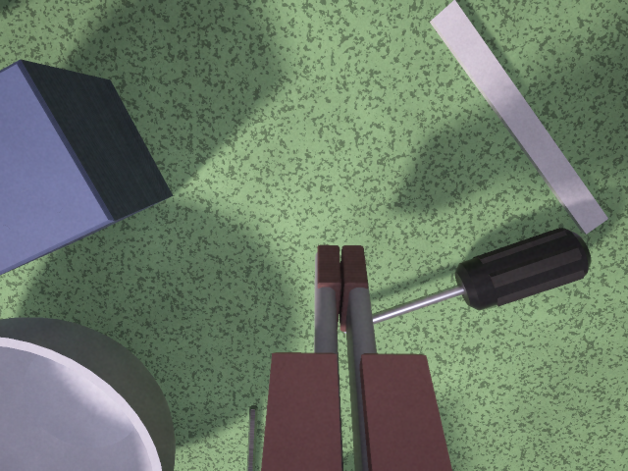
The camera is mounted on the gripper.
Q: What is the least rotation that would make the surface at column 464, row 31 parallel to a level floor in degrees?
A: 0
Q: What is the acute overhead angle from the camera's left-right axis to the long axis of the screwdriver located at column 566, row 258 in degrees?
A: 21
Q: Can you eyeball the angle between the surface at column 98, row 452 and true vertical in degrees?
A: 53
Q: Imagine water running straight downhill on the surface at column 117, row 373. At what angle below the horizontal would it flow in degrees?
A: 86
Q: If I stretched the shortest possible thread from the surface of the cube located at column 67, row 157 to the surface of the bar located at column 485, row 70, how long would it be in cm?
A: 12.4
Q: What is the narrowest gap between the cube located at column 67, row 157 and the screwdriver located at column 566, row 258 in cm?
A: 9.2
